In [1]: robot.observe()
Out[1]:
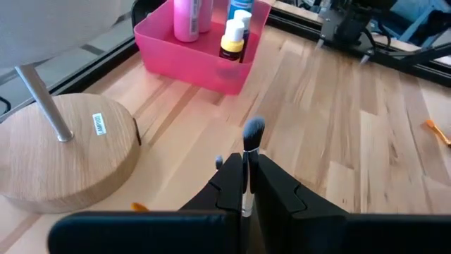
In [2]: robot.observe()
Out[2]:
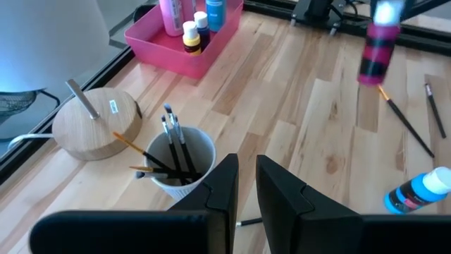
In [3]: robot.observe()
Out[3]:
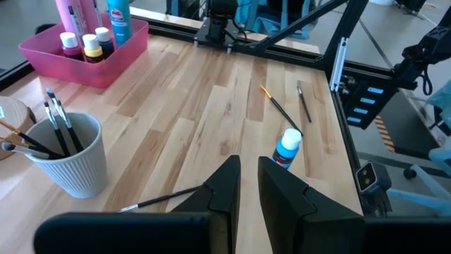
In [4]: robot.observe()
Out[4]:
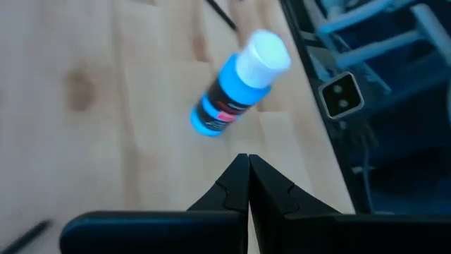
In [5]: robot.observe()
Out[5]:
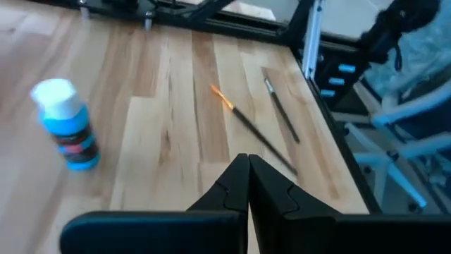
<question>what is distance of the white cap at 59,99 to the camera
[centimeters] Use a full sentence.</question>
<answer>From the look of it, the white cap at 59,99 is 17.1 cm from the camera.</answer>
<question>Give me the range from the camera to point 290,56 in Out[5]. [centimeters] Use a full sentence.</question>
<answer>Measured from the camera, point 290,56 in Out[5] is 50.5 cm away.</answer>
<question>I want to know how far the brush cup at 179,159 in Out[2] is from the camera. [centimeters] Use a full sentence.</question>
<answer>The distance from the camera to the brush cup at 179,159 in Out[2] is 30.1 cm.</answer>
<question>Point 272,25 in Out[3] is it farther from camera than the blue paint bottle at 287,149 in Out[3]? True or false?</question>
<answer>True</answer>
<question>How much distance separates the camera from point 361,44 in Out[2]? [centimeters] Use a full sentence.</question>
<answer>The camera is separated from point 361,44 in Out[2] by 57.3 cm.</answer>
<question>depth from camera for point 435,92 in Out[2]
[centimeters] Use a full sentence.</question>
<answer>The estimated depth of point 435,92 in Out[2] from the camera is 47.6 cm.</answer>
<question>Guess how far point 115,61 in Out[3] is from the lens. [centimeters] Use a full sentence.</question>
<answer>The z-distance from the camera to point 115,61 in Out[3] is 51.9 cm.</answer>
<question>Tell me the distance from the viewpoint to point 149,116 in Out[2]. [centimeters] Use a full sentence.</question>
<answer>The photo places point 149,116 in Out[2] at a depth of 43.5 cm.</answer>
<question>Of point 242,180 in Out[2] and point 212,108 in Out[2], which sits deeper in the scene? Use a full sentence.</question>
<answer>Between point 242,180 in Out[2] and point 212,108 in Out[2], the one lying at greater depth is point 212,108 in Out[2].</answer>
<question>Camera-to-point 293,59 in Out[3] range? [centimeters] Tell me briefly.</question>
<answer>Point 293,59 in Out[3] is at a depth of 71.9 cm.</answer>
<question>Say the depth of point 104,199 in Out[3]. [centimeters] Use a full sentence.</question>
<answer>Point 104,199 in Out[3] has a depth from the camera of 33.7 cm.</answer>
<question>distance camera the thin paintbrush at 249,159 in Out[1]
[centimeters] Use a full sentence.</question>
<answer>The depth of the thin paintbrush at 249,159 in Out[1] is 9.9 cm.</answer>
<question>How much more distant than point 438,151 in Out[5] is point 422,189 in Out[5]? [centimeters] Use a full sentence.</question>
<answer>The offset in depth of point 422,189 in Out[5] relative to point 438,151 in Out[5] is 35.5 cm.</answer>
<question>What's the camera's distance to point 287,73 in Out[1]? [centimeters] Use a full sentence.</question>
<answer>Along the camera's viewing axis, point 287,73 in Out[1] is 44.6 cm out.</answer>
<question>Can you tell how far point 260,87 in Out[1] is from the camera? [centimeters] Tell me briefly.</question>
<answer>The depth of point 260,87 in Out[1] is 40.5 cm.</answer>
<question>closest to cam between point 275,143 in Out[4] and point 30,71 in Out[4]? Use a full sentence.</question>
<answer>Weighing point 275,143 in Out[4] against point 30,71 in Out[4] for camera distance, the nearer is point 30,71 in Out[4].</answer>
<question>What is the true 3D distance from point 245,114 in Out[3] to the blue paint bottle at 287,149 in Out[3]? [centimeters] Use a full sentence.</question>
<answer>Taking depth into account, point 245,114 in Out[3] and the blue paint bottle at 287,149 in Out[3] are 18.5 cm apart.</answer>
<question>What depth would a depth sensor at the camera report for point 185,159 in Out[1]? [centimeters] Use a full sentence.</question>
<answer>The camera is separated from point 185,159 in Out[1] by 28.4 cm.</answer>
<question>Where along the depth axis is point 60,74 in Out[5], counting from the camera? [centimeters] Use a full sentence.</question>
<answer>Looking through the camera, point 60,74 in Out[5] is about 31.1 cm away.</answer>
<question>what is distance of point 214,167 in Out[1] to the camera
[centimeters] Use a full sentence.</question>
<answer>Along the camera's viewing axis, point 214,167 in Out[1] is 28.4 cm out.</answer>
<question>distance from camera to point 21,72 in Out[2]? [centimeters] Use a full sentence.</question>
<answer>From the lens, point 21,72 in Out[2] is about 22.2 cm away.</answer>
